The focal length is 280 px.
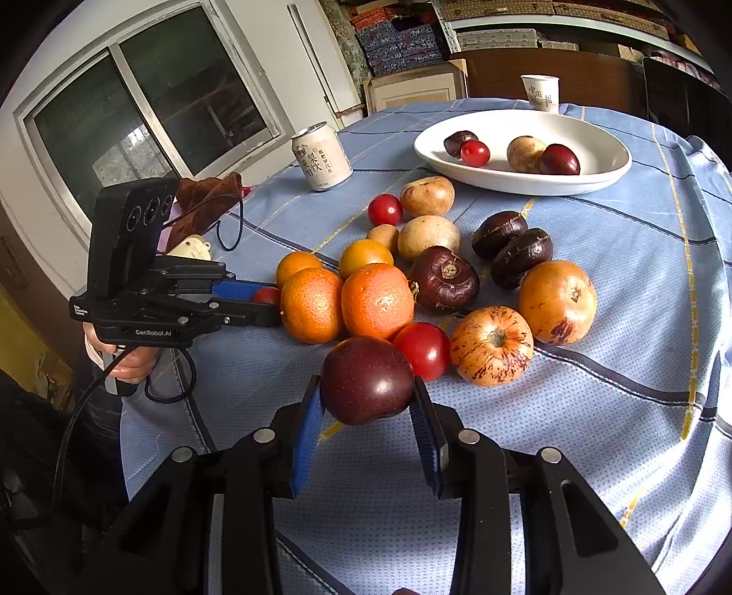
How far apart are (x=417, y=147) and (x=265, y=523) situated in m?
0.323

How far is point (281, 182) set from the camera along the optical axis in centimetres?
46.4

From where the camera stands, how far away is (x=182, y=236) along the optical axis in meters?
0.713

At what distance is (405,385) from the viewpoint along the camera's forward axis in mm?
106

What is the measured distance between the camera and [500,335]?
0.373 feet

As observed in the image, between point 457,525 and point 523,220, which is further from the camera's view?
point 523,220

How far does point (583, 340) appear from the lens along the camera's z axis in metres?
0.120

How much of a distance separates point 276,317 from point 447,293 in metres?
0.119

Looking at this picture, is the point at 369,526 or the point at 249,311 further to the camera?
the point at 249,311

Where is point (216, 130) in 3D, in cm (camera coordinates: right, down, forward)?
(-77.0, -91.8, 105.4)

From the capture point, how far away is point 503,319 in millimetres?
118

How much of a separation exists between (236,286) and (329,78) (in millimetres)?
1636

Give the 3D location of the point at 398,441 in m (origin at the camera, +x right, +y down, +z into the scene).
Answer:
(0.014, 0.061, 0.123)

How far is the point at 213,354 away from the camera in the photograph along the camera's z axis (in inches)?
7.97

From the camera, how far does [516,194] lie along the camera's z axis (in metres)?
0.213

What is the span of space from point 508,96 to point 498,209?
1220 mm

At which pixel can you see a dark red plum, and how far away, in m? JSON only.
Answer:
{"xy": [367, 380], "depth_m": 0.101}

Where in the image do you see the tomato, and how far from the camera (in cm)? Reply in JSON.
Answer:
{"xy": [266, 295], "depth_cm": 20.0}

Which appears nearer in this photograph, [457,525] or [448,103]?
[457,525]

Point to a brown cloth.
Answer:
(204,194)
